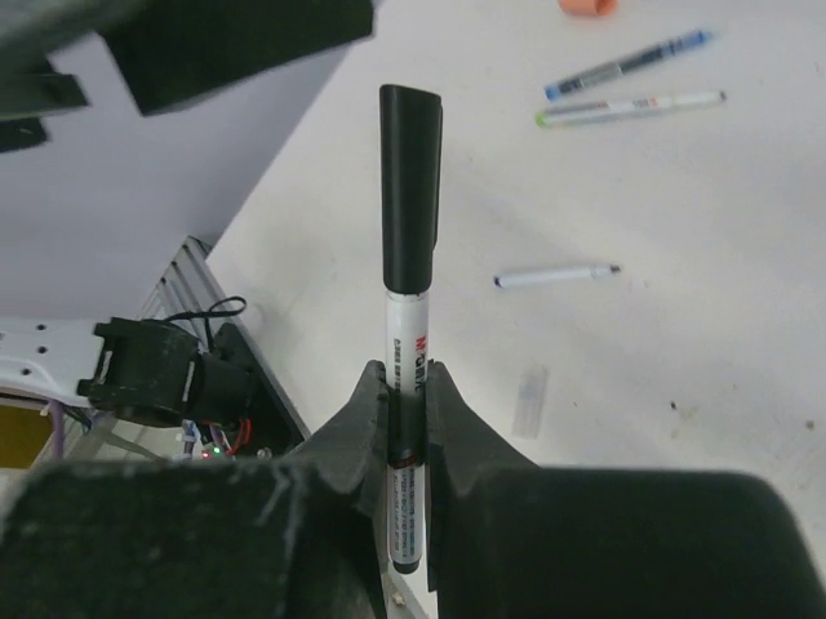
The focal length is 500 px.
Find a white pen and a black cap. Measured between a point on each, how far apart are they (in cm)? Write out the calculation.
White pen: at (598, 271), depth ≈ 32.7 cm
Black cap: at (411, 112), depth ≈ 8.9 cm
Offset across the image ≈ 12.0 cm
Depth offset = 32.7 − 8.9 = 23.8 cm
Straight-line distance = √(offset across the image² + depth offset²) = √(12.0² + 23.8²) = 26.7 cm
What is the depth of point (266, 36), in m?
0.12
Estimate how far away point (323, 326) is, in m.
0.47
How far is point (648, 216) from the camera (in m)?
0.32
